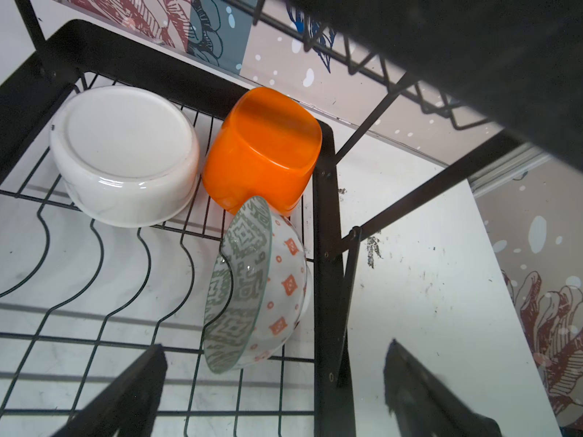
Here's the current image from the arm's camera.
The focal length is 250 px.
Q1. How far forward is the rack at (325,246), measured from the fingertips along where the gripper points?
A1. 151 millimetres

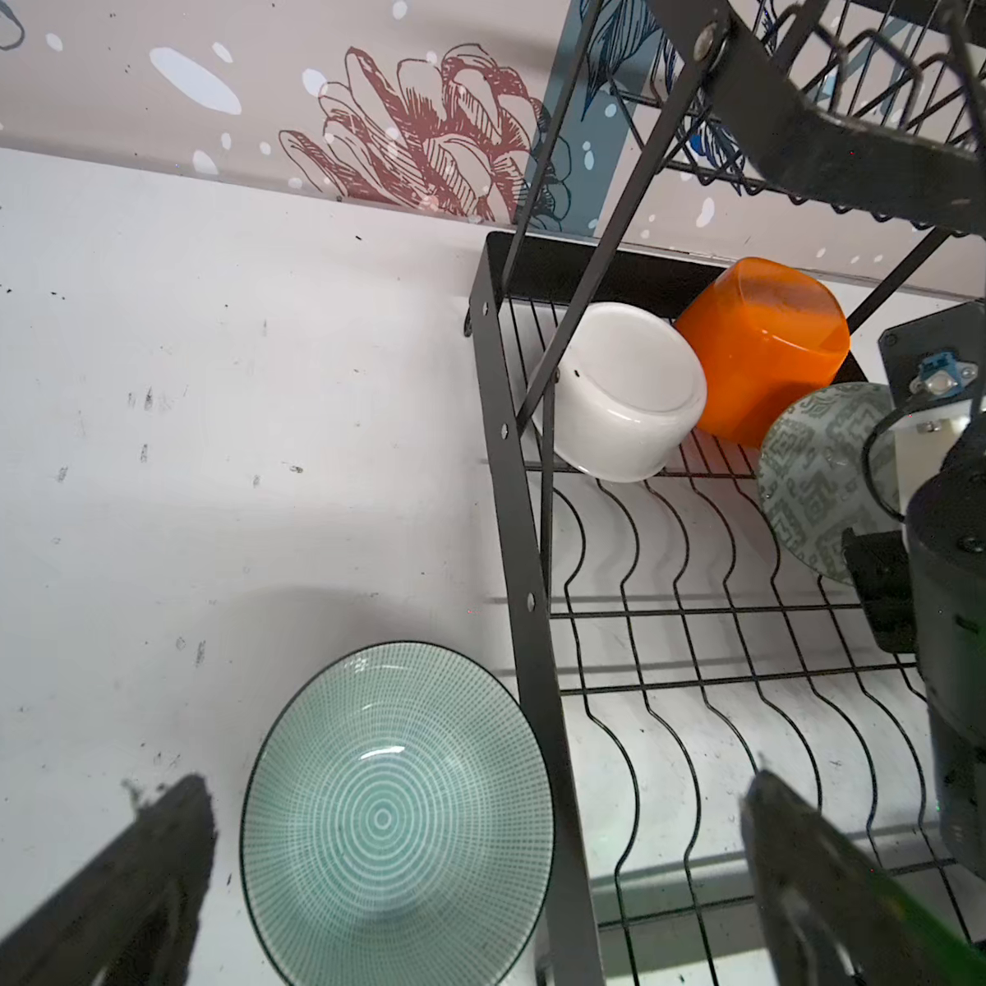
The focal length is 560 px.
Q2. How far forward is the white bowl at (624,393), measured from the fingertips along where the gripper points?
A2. 250 millimetres

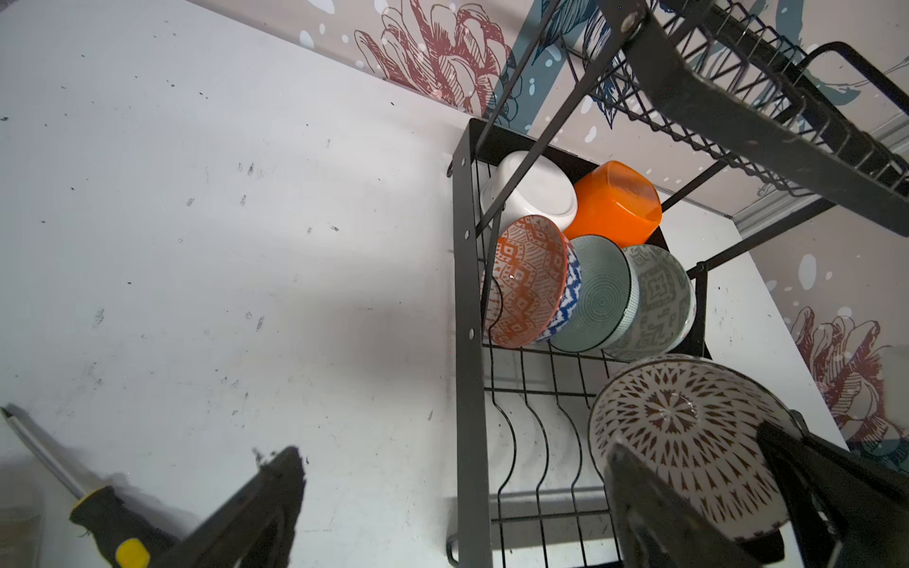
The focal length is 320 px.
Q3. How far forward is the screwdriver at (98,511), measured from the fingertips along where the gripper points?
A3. 44 millimetres

